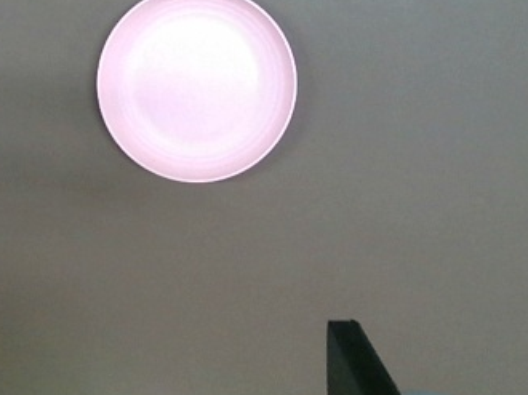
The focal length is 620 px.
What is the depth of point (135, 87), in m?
0.622
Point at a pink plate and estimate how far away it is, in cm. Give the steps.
Pixel: (196, 82)
Opposite edges: (107, 38), (286, 128)
Span in the image = √((286 - 107)² + (128 - 38)²) = 200 px
Actual span ≈ 19.7 cm
Depth = focal length · actual span / span in the image = 620 · 19.7 / 200 = 61.1 cm
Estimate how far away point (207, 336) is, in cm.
67.8
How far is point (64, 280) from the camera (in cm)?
67.2
